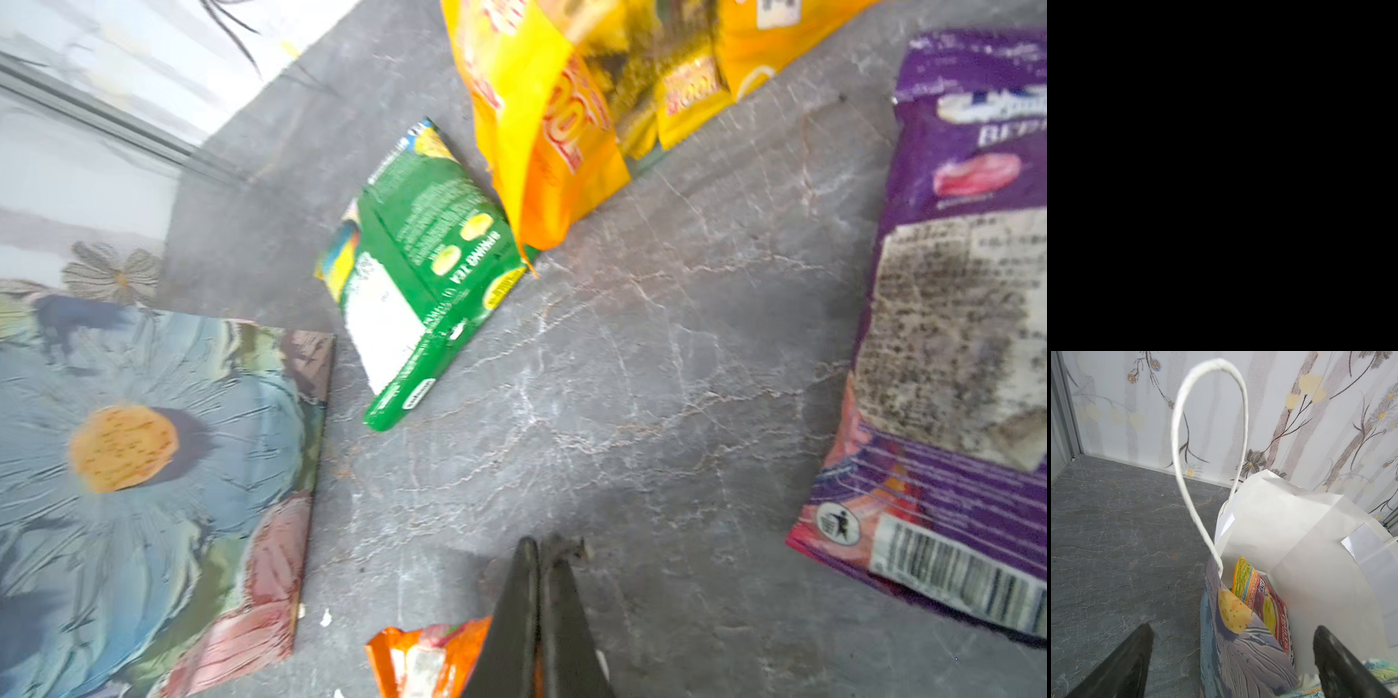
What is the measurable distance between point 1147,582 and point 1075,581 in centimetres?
11.1

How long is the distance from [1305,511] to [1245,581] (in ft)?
0.393

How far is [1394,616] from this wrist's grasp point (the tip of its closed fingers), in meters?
0.198

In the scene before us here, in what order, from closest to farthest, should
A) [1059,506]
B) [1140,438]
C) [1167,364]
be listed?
[1059,506] → [1167,364] → [1140,438]

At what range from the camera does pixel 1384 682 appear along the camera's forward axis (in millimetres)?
132

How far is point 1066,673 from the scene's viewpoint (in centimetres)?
26.5

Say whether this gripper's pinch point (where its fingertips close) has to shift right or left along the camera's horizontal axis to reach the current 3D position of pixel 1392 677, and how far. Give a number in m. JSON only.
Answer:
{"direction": "right", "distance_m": 0.113}

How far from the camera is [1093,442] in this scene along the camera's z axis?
0.556 metres

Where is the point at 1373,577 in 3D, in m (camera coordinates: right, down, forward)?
(0.172, 0.057, 0.215)

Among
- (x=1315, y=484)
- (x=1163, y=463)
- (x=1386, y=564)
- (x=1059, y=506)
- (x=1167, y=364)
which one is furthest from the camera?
(x=1315, y=484)

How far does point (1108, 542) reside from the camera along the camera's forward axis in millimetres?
397

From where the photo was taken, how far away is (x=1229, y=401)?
506 mm

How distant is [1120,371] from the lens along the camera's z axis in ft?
1.487

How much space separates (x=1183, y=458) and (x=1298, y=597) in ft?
1.598

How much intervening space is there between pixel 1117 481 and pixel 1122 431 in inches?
5.50

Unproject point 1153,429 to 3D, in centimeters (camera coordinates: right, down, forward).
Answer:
(-19.6, -24.6, 54.4)

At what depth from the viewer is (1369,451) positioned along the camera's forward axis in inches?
24.07

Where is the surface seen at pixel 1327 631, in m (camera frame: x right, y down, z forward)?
(0.046, 0.045, 0.085)

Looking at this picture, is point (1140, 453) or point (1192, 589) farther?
point (1140, 453)

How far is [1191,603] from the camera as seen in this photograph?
36.6 cm

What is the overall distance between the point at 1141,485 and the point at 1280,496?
16.42 inches

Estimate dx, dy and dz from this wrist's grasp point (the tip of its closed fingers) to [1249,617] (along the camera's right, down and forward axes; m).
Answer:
(0.014, 0.011, 0.042)

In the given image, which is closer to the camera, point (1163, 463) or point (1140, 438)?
point (1140, 438)

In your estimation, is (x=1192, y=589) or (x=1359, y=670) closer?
(x=1359, y=670)

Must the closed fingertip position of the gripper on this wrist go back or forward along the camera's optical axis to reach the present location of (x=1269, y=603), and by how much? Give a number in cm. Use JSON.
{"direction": "forward", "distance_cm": 18.4}

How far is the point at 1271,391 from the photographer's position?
1.618 feet

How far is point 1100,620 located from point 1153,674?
114mm
